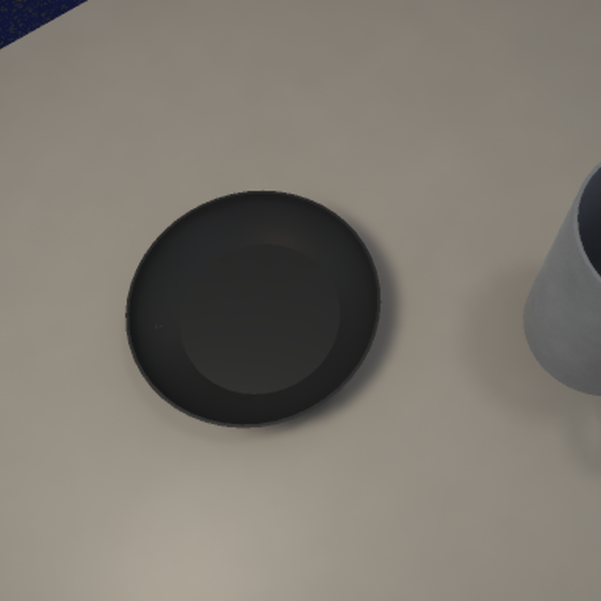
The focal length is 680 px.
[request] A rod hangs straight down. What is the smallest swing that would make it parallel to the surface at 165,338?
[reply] 52 degrees.
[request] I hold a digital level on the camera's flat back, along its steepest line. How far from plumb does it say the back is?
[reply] 67 degrees.
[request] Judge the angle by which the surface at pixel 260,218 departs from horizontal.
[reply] 43 degrees.
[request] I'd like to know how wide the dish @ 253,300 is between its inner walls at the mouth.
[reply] 11.5 cm.
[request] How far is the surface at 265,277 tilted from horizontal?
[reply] 0 degrees.
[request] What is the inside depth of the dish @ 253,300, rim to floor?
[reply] 1.9 cm.
